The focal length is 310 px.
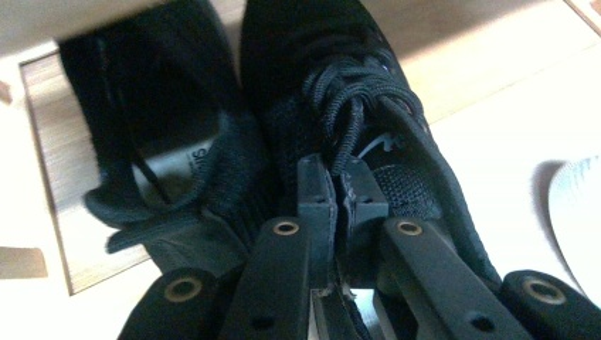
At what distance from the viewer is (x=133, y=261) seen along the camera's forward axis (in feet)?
0.626

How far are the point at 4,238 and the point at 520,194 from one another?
348 millimetres

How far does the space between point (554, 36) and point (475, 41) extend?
0.064 metres

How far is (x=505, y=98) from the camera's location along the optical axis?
0.757ft

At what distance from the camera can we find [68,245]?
0.196 meters

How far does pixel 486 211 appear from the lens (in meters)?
0.205

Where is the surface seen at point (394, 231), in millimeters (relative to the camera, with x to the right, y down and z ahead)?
(22, 14, 72)

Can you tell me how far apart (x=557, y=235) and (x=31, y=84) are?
0.382 m

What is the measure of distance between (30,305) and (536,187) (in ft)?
1.101

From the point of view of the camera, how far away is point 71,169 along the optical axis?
8.34 inches

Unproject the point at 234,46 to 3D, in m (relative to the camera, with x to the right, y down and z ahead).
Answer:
(-0.053, -0.101, 0.248)

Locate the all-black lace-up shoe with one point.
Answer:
(369, 121)

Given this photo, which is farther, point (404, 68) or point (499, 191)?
point (404, 68)

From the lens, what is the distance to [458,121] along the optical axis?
0.224m

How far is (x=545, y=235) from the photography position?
0.199 m

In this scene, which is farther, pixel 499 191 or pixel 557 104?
pixel 557 104

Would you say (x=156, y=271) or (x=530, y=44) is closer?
(x=156, y=271)

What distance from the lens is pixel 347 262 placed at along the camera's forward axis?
8.4 centimetres
